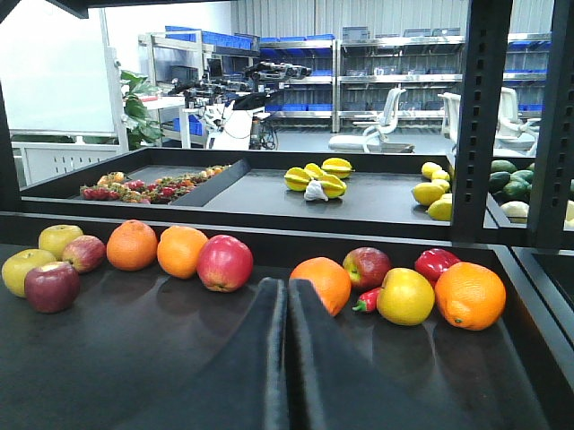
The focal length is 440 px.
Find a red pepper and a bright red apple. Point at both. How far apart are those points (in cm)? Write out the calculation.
Red pepper: at (365, 305), depth ≈ 68.0 cm
Bright red apple: at (368, 264), depth ≈ 73.0 cm
Gap in the image plane ≈ 5.6 cm
Depth gap = 73.0 - 68.0 = 5.0 cm
Total distance = √(gap in the image plane² + depth gap²) = √(5.6² + 5.0²) = 7.5 cm
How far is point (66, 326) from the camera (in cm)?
67.3
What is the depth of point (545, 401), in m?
0.485
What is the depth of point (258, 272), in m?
0.839
